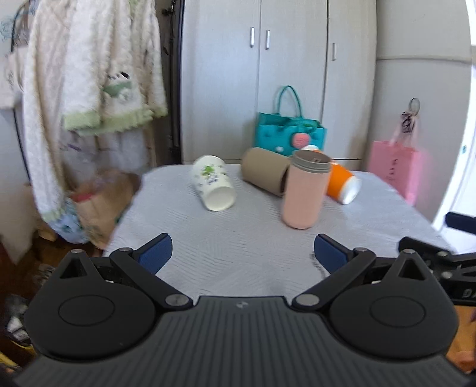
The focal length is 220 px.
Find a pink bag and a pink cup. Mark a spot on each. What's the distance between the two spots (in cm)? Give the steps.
Pink bag: at (395, 163), depth ≈ 85.9 cm
Pink cup: at (309, 170), depth ≈ 28.6 cm
Offset across the image ≈ 64.3 cm
Depth offset = 85.9 - 28.6 = 57.3 cm
Distance = sqrt(offset across the image^2 + depth offset^2) = sqrt(64.3^2 + 57.3^2) = 86.1 cm
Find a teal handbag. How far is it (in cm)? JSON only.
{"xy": [276, 131], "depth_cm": 85.3}
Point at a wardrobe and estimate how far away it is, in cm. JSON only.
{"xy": [243, 48], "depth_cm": 86.0}
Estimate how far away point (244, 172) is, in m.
0.445
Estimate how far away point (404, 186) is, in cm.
79.3
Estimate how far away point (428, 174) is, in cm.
70.1
